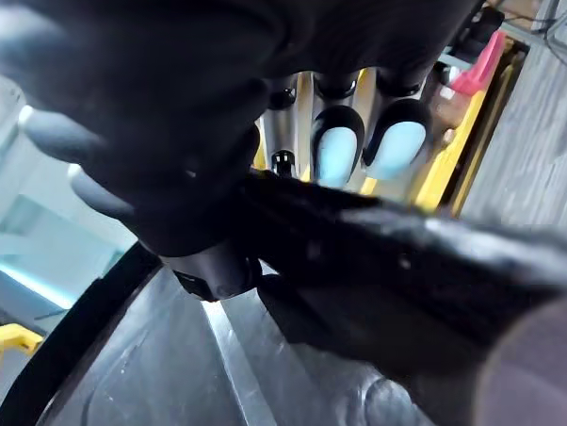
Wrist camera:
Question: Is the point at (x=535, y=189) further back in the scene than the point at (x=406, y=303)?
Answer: yep

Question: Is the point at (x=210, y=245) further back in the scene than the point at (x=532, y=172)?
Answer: nope

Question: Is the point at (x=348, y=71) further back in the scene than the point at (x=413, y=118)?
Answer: nope

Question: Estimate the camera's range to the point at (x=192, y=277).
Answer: 83 millimeters

